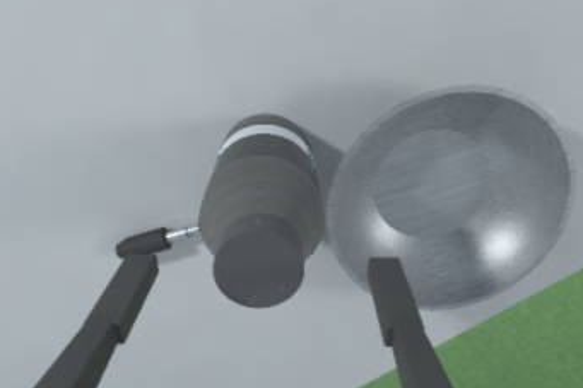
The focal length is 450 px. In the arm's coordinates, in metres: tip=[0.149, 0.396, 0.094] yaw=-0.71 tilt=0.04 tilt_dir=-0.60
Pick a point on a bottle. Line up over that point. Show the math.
Bottle: pixel (262, 211)
Going straight down, the gripper lands at: (263, 262)
Gap right in the image ≈ -0.001 m
Gap up in the image ≈ 0.011 m
Image right, in the arm's axes = (cos(yaw), sin(yaw)) = (cos(-0.71), sin(-0.71)) = (0.758, -0.652)
Image up, in the arm's axes = (-sin(yaw), cos(yaw)) = (0.652, 0.758)
Move = gap right · image right + gap up · image up = -0.001 · (0.758, -0.652) + 0.011 · (0.652, 0.758) = (0.006, 0.009) m
Goal = tip + move = (0.149, 0.396) + (0.006, 0.009) = (0.155, 0.405) m
Distance to move = √(0.006² + 0.009²) = 0.011 m
Lined up before the move (within 0.02 m)? 0.011 < 0.02, so yes
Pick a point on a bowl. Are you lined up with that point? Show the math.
Bowl: pixel (453, 194)
Going straight down, the gripper lands at: (263, 262)
Gap right in the image ≈ 0.103 m
Gap up in the image ≈ -0.023 m, ignoring height (the point only appears above the landing spot because of the viewpoint)
Image right, in the arm's axes = (cos(yaw), sin(yaw)) = (cos(-0.71), sin(-0.71)) = (0.758, -0.652)
Image up, in the arm's axes = (-sin(yaw), cos(yaw)) = (0.652, 0.758)
Move = gap right · image right + gap up · image up = 0.103 · (0.758, -0.652) + (-0.023) · (0.652, 0.758) = (0.063, -0.085) m
Goal = tip + move = (0.149, 0.396) + (0.063, -0.085) = (0.212, 0.311) m
Distance to move = √(0.063² + (-0.085)²) = 0.106 m
Lined up (within 0.02 m)? 0.106 ≥ 0.02, so no
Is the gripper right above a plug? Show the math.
Plug: pixel (154, 241)
Going straight down, the gripper lands at: (263, 262)
Gap right in the image ≈ -0.063 m
Gap up in the image ≈ -0.048 m, ignoring height (the point only appears above the landing spot because of the viewpoint)
Image right, in the arm's axes = (cos(yaw), sin(yaw)) = (cos(-0.71), sin(-0.71)) = (0.758, -0.652)
Image up, in the arm's axes = (-sin(yaw), cos(yaw)) = (0.652, 0.758)
Move = gap right · image right + gap up · image up = -0.063 · (0.758, -0.652) + (-0.048) · (0.652, 0.758) = (-0.079, 0.005) m
Goal = tip + move = (0.149, 0.396) + (-0.079, 0.005) = (0.070, 0.401) m
Distance to move = √((-0.079)² + 0.005²) = 0.079 m
Lined up (within 0.02 m)? 0.079 ≥ 0.02, so no
